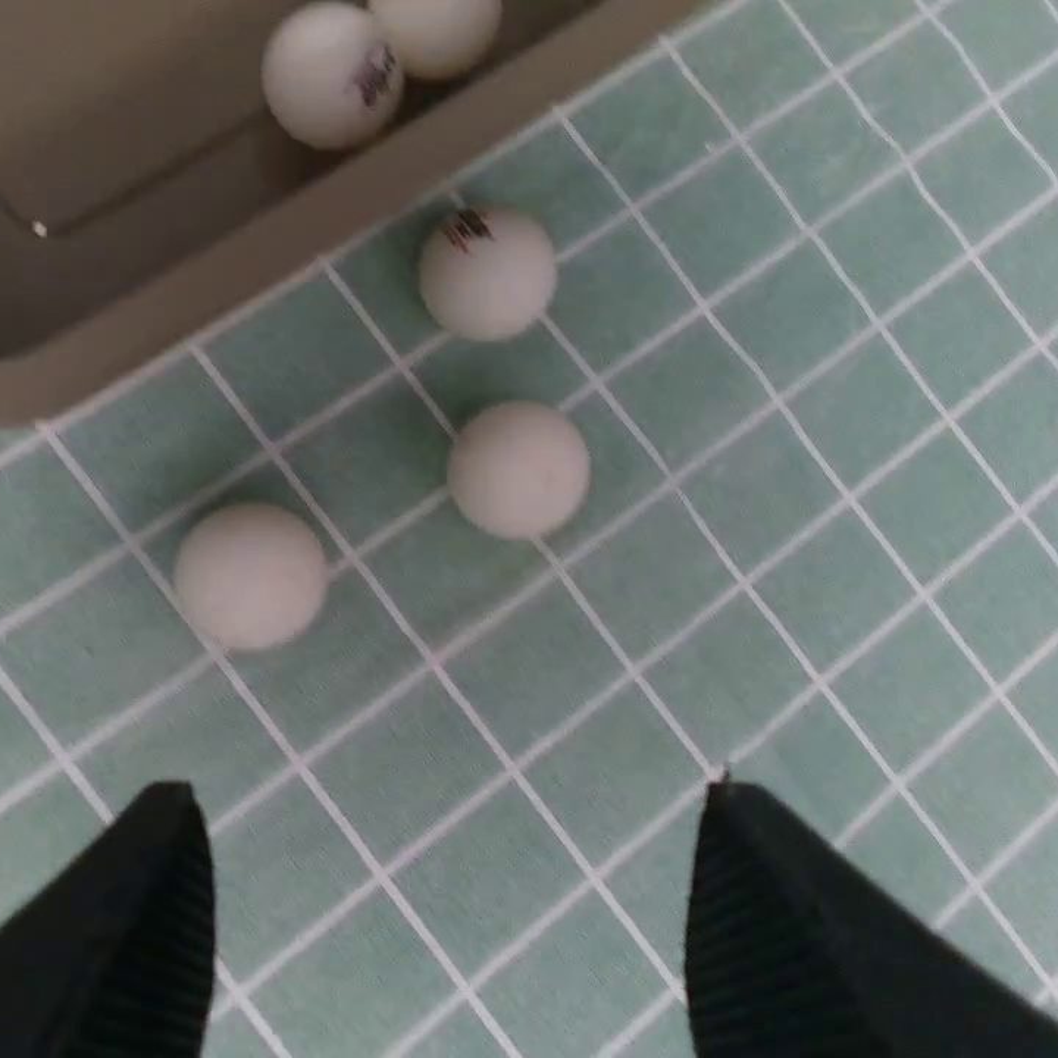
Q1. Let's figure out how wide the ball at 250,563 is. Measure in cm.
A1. The real width of the ball at 250,563 is roughly 4 cm.

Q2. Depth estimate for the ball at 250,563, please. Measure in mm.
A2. The ball at 250,563 lies at roughly 330 mm from the camera.

